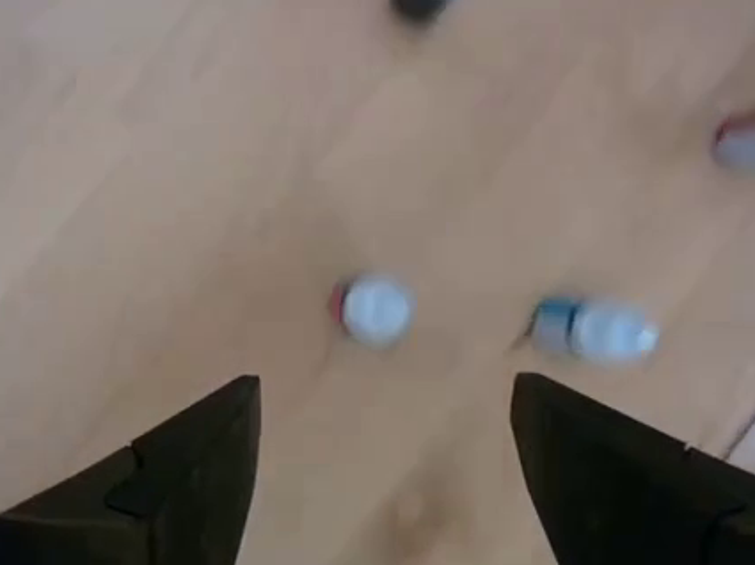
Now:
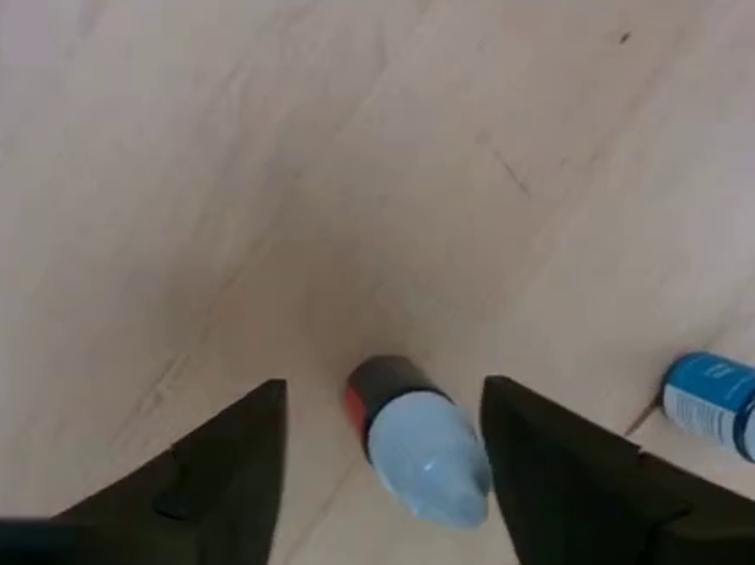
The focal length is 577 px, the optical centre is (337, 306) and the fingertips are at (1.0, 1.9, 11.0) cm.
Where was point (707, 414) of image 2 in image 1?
[555, 330]
